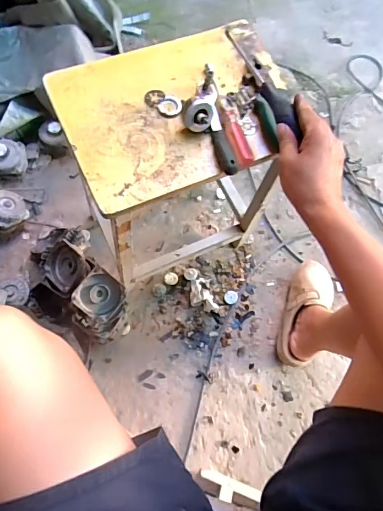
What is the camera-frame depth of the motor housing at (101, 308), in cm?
79.8
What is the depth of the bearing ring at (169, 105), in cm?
57.2
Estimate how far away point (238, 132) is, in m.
0.545
